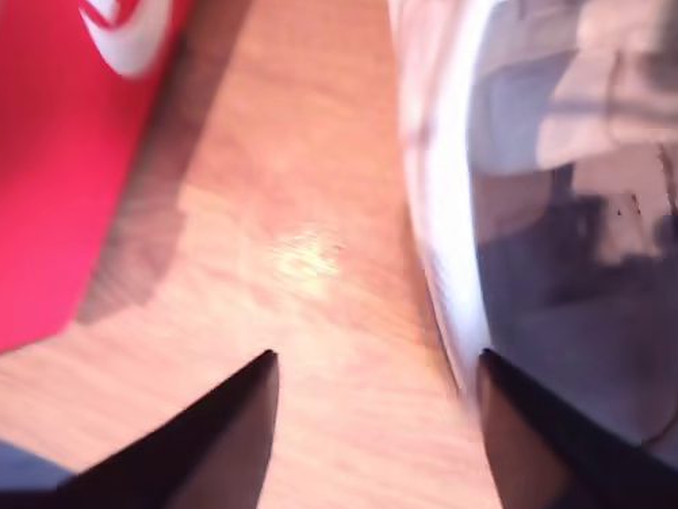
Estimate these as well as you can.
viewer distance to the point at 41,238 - 21 cm
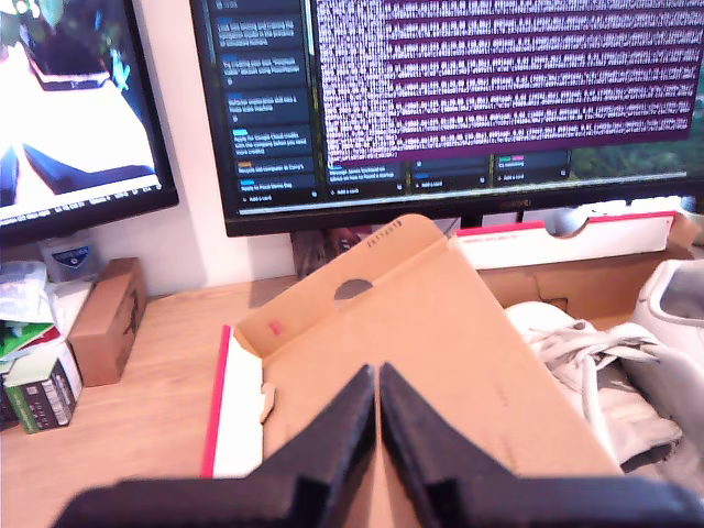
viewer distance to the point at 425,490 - 7 cm
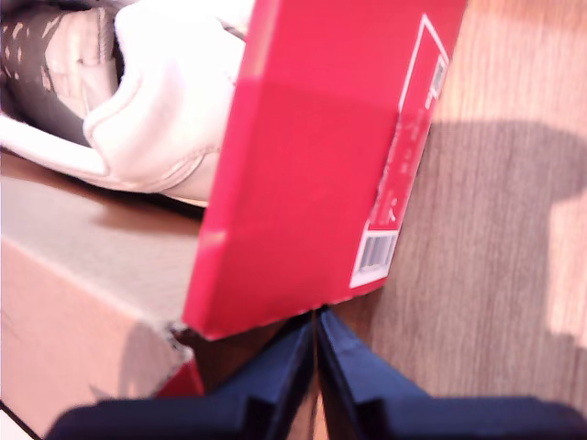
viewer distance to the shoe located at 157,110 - 12 cm
